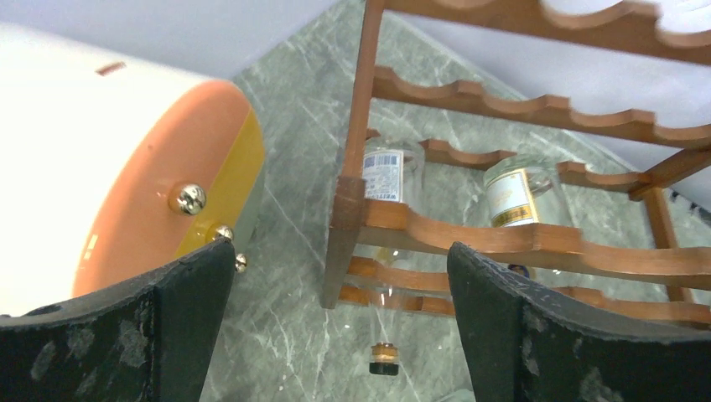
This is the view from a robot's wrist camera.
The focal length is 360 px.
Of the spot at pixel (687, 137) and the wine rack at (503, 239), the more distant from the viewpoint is the spot at pixel (687, 137).
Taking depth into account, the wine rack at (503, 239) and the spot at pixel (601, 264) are six centimetres apart.
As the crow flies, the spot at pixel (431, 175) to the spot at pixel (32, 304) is forty-two centimetres.
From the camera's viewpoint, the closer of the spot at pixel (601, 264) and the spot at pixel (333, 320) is the spot at pixel (601, 264).
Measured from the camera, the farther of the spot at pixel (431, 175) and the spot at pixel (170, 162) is the spot at pixel (431, 175).
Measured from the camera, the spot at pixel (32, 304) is eighteen centimetres away.
